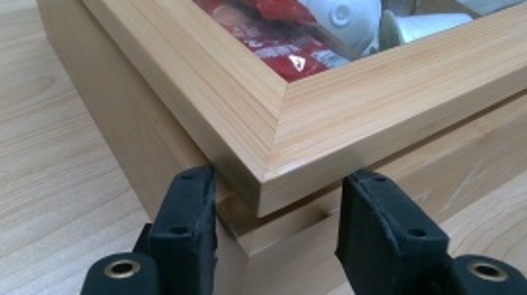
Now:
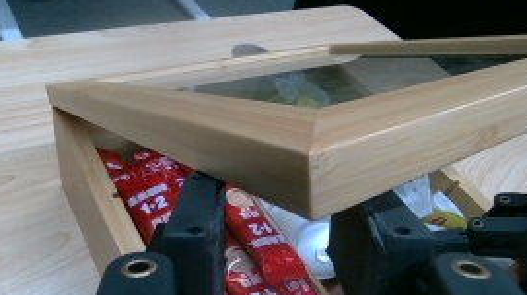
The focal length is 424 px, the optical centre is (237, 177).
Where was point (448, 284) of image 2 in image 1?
on the gripper
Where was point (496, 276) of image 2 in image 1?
on the gripper
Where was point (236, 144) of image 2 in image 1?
moved
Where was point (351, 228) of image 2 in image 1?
on the gripper
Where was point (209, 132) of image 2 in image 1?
moved
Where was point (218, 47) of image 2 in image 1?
out of view
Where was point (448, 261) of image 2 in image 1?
on the gripper
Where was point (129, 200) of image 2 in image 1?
out of view
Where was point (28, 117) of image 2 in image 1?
out of view
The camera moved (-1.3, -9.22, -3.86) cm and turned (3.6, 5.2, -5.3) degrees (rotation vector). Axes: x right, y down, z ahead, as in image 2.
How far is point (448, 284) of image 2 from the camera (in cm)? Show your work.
In image 1: it moves with the camera, so can't triangulate
Estimated depth ≈ 6.4 cm
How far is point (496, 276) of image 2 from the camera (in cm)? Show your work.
In image 1: it moves with the camera, so can't triangulate
Estimated depth ≈ 6.5 cm
